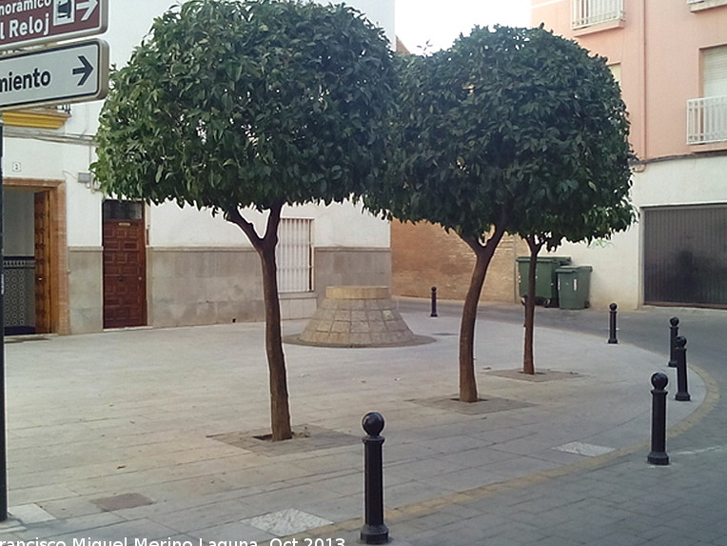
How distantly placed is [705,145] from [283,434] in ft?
59.8

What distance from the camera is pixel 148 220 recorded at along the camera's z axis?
772 inches

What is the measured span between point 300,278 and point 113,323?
520 cm

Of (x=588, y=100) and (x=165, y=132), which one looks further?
(x=588, y=100)

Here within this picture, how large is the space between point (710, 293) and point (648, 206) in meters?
2.95

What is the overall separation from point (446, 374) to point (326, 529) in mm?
7481

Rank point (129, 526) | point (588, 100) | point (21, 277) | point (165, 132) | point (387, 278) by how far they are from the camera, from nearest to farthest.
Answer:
point (129, 526)
point (165, 132)
point (588, 100)
point (21, 277)
point (387, 278)

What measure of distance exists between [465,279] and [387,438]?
911 inches

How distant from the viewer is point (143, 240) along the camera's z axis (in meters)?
19.7

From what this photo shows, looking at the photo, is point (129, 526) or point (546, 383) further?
point (546, 383)

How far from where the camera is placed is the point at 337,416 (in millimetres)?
9562

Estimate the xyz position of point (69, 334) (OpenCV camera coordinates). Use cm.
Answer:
(-606, 128, 1808)

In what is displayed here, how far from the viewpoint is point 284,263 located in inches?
875

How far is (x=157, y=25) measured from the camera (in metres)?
7.77

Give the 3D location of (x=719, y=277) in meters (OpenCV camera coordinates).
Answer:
(9.46, 0.13, 23.18)

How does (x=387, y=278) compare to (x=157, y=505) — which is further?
(x=387, y=278)

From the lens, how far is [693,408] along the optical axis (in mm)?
10311

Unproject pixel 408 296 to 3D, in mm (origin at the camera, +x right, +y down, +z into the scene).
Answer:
(1748, 920, 33808)

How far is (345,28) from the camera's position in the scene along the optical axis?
26.1 feet

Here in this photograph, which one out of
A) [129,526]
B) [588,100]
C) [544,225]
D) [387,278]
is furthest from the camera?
[387,278]

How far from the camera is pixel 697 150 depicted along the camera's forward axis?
75.9 feet

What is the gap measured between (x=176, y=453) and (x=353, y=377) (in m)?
4.91

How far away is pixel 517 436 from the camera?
863 centimetres
